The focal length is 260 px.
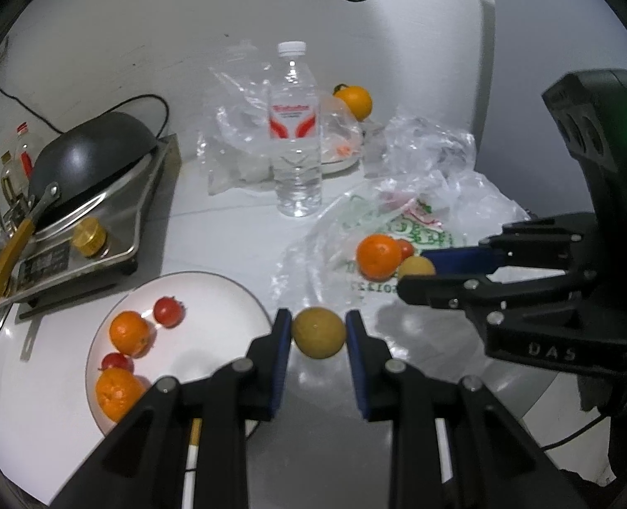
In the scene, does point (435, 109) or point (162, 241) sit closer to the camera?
point (162, 241)

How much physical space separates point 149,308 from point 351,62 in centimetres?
68.1

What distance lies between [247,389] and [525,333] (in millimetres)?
95

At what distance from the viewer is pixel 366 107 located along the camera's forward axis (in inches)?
19.80

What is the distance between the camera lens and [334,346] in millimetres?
108

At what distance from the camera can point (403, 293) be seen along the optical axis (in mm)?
140

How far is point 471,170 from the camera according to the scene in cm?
31.2

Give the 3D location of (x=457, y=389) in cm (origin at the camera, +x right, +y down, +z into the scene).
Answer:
(4.6, 4.3, 6.4)

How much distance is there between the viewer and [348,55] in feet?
1.65

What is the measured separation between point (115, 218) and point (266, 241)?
18.9 cm

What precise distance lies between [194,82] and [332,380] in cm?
62.8

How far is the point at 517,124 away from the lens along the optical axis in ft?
1.36

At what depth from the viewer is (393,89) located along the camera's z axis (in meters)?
0.59

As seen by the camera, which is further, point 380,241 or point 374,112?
point 374,112

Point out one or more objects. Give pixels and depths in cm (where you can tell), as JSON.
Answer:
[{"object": "yellow-green fruit", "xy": [319, 333], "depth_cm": 10.7}, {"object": "orange", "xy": [378, 256], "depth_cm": 23.3}, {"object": "plastic bag", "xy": [402, 227], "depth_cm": 31.6}, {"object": "white plate", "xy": [219, 302], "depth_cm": 21.4}, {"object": "water bottle", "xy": [296, 136]}]

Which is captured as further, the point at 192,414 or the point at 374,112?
the point at 374,112

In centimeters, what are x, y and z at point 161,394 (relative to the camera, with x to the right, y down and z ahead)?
(-4.6, 4.2, 5.9)

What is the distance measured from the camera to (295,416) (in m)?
0.15
